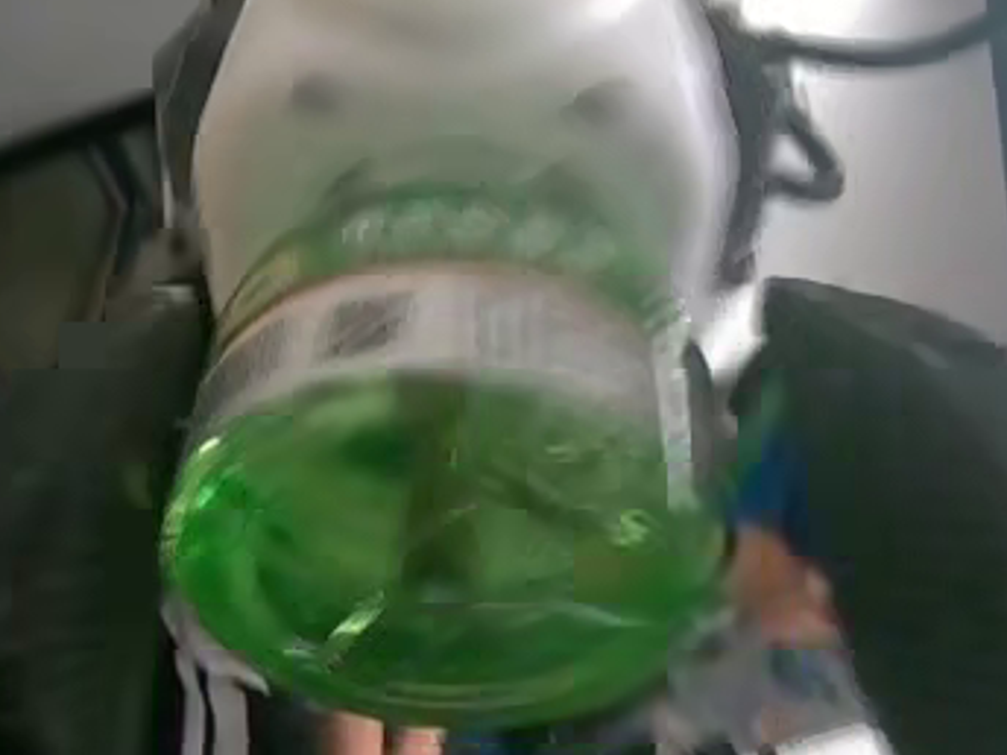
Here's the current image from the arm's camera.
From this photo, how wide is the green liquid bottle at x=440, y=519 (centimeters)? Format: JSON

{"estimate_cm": 3.5}

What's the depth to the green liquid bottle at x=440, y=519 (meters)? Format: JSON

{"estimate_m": 0.082}

